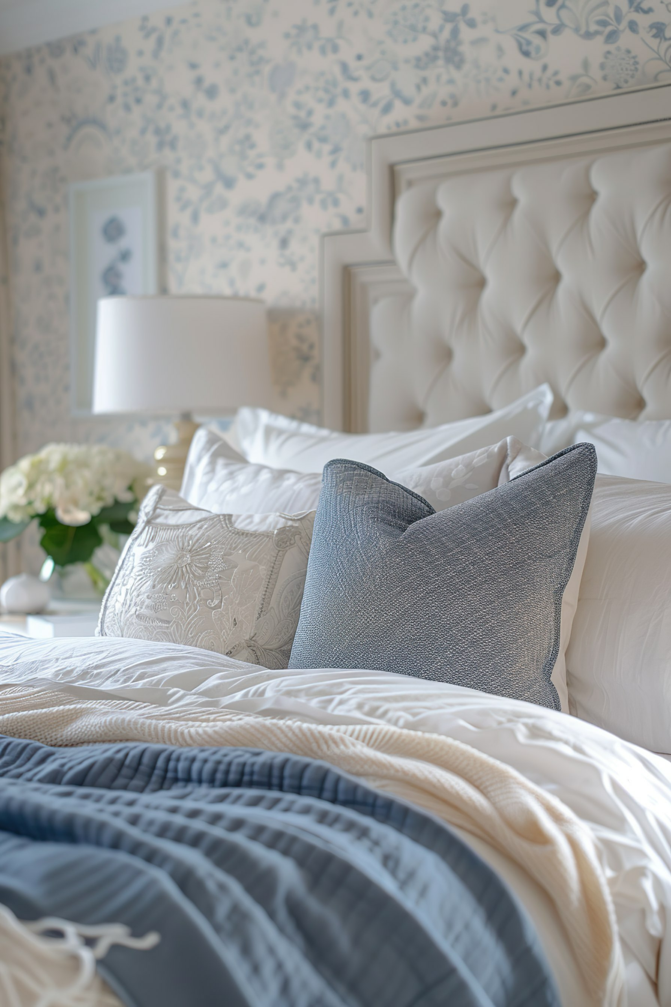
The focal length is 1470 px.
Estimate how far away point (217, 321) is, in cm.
340.8
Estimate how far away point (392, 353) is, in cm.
332.7
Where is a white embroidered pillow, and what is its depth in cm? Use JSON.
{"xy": [211, 579], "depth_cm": 248.6}
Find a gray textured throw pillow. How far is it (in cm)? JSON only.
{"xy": [446, 577], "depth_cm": 215.5}
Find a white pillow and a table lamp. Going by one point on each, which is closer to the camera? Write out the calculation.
White pillow: at (302, 491), depth ~ 267.5 cm
Table lamp: at (179, 362), depth ~ 339.5 cm
Comparison: 267.5 < 339.5
Closer: white pillow
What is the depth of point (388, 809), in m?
1.782
